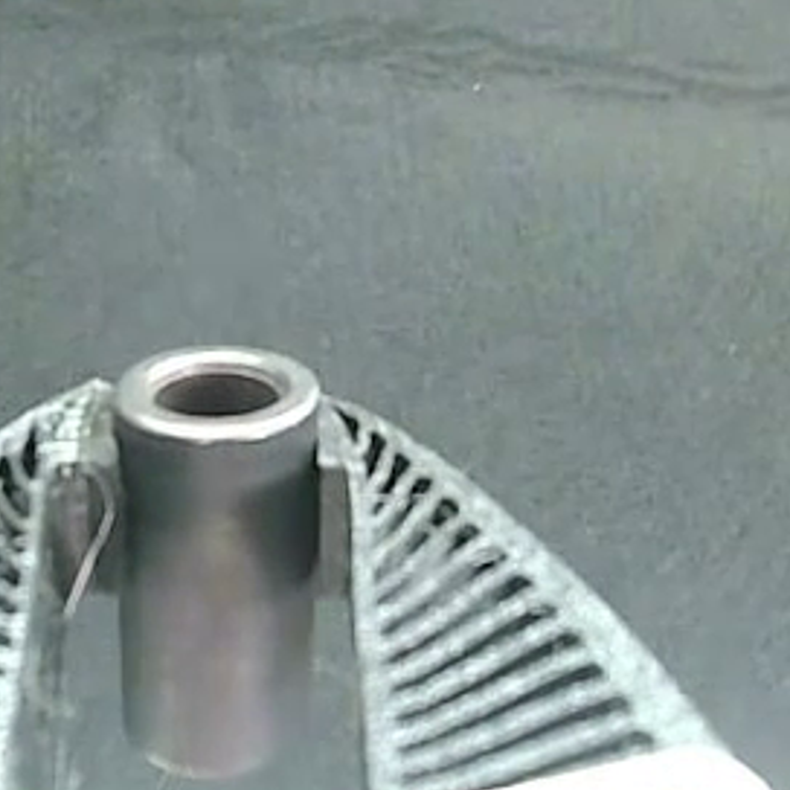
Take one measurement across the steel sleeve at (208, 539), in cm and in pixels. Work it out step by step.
Physical size ≈ 4.2 cm
Edges: (205, 777), (212, 350)
Size in the image = sqrt((212 - 205)^2 + (777 - 350)^2) = 427 px
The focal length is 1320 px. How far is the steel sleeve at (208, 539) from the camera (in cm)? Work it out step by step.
Distance from the camera = focal length * physical size / size in the image = 1320 * 4.2 / 427 = 13.0 cm
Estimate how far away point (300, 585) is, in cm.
12.8
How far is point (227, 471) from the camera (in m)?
0.120
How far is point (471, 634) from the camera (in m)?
0.099
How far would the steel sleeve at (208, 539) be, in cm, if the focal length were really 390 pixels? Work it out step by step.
Distance from the camera = focal length * physical size / size in the image = 390 * 4.2 / 427 = 3.8 cm
